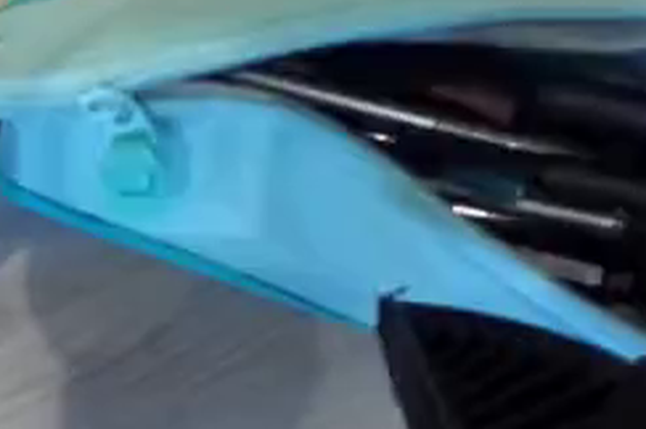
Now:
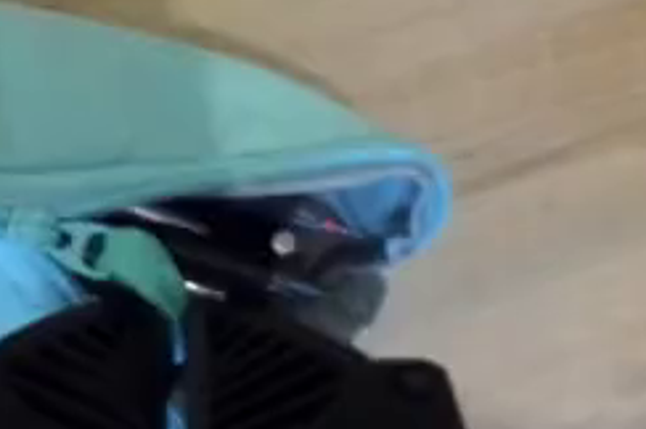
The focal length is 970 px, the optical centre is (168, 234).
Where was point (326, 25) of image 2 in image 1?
out of view
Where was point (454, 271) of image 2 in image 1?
out of view
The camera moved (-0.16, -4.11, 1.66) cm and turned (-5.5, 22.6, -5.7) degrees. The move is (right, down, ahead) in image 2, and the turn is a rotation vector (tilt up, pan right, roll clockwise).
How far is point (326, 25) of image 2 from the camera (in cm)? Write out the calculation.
In image 1: out of view, so can't triangulate
Estimated depth ≈ 29.5 cm
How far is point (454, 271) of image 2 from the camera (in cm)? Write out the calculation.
In image 1: out of view, so can't triangulate
Estimated depth ≈ 32.1 cm
